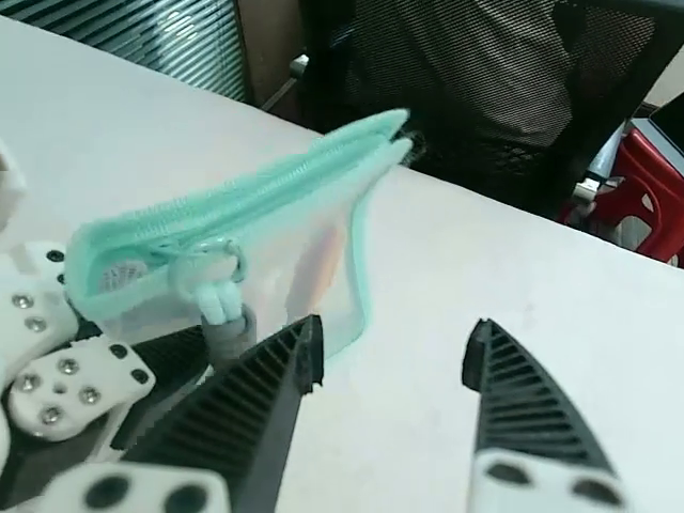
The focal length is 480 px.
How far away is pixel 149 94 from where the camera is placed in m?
0.52

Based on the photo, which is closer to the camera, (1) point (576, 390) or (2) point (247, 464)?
(2) point (247, 464)

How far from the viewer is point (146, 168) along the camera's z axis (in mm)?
452

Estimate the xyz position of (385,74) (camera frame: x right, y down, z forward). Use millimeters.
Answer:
(45, -256, 676)

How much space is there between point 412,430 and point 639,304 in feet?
0.82

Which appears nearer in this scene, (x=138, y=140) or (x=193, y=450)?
(x=193, y=450)

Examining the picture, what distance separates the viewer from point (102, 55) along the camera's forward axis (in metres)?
0.55

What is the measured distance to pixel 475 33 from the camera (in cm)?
57.7

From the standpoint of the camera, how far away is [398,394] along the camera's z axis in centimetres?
34.7

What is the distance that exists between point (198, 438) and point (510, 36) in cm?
59.8

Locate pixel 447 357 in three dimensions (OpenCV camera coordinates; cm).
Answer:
(7.3, 7.8, 37.2)

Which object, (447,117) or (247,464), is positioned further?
(447,117)

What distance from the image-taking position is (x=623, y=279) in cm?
45.0

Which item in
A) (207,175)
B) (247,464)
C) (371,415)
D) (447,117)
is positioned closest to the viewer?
(247,464)

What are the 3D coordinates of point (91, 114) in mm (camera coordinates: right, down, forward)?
(-263, -143, 487)

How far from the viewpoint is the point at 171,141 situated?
480 mm

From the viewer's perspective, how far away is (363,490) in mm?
305

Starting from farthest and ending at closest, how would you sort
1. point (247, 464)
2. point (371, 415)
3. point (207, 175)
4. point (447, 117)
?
point (447, 117) > point (207, 175) > point (371, 415) > point (247, 464)

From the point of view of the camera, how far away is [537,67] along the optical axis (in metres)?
0.59

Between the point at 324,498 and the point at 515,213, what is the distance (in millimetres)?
323

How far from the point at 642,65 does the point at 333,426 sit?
0.52 metres

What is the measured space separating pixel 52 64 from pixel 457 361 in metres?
0.53

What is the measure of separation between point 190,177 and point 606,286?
1.299 feet
